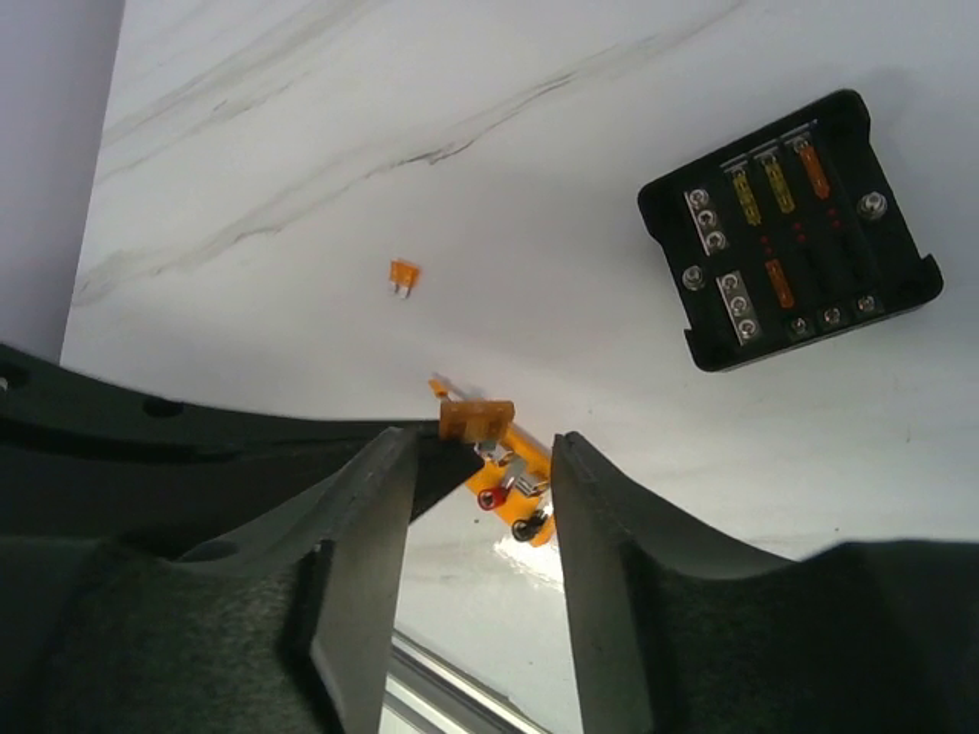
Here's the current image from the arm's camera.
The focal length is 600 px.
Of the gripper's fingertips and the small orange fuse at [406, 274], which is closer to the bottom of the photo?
The gripper's fingertips
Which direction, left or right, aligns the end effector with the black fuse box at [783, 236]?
Right
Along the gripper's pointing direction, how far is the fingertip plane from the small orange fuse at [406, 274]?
7.6 in
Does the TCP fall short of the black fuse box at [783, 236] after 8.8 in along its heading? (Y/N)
N
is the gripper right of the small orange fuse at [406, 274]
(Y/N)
Y
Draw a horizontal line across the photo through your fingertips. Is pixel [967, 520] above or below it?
Below
